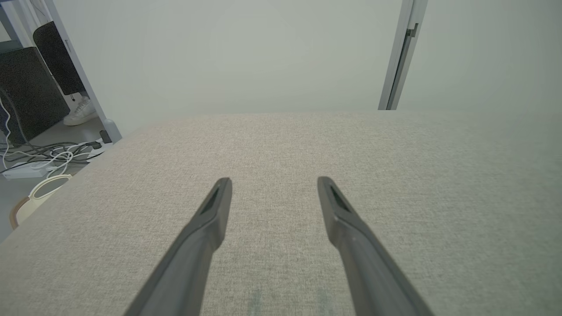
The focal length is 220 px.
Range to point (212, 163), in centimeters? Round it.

29 centimeters

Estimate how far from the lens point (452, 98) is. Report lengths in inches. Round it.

27 inches

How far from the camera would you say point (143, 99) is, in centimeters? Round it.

70 centimeters

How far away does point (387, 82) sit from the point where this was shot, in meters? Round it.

0.66 meters

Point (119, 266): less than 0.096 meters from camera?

no

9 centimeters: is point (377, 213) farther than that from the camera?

yes

